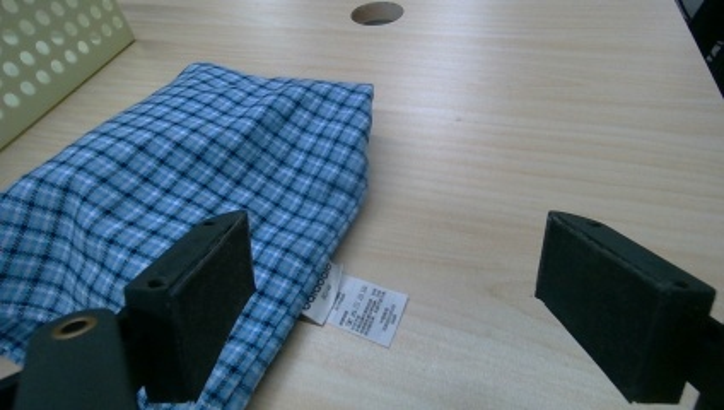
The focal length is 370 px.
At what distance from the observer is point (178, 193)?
0.17m

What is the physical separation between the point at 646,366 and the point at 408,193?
5.82 inches

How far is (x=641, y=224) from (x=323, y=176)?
0.524ft

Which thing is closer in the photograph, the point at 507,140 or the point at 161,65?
the point at 507,140

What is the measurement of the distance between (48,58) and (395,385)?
1.136 feet

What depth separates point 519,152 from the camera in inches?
8.65

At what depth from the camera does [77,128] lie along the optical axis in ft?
0.91

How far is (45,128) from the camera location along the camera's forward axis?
28.0 cm

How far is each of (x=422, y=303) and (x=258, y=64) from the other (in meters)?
0.24

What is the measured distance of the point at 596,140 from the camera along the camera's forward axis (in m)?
0.22

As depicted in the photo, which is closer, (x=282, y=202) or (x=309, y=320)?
(x=309, y=320)

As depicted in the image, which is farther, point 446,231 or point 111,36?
point 111,36

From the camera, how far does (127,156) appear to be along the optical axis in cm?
16.9

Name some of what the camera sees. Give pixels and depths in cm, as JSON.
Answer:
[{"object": "cloth", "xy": [186, 197], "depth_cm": 17.2}]

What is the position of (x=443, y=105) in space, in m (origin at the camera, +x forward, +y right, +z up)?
(0.254, 0.056, 0.068)

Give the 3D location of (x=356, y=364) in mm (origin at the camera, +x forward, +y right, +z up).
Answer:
(153, -2, -66)

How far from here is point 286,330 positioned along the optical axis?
15.3 cm

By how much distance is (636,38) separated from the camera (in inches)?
11.17
